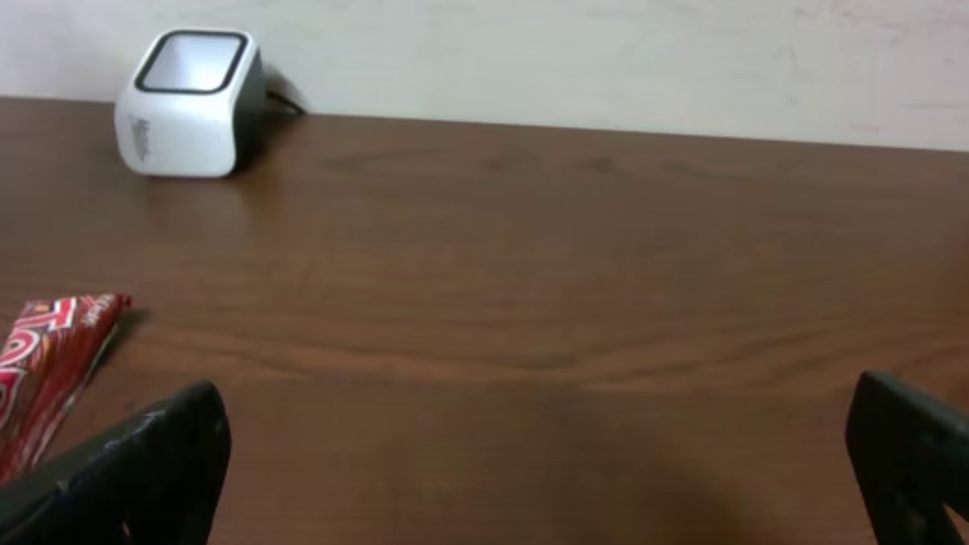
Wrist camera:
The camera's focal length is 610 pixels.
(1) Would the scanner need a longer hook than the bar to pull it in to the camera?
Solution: yes
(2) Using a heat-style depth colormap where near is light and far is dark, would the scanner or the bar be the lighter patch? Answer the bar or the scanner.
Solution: the bar
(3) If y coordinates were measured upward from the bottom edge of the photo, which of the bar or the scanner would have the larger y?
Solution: the scanner
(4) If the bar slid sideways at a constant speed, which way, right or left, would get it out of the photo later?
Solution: right
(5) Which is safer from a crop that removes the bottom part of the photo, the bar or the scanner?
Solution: the scanner
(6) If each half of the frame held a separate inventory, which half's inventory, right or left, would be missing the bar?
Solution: right
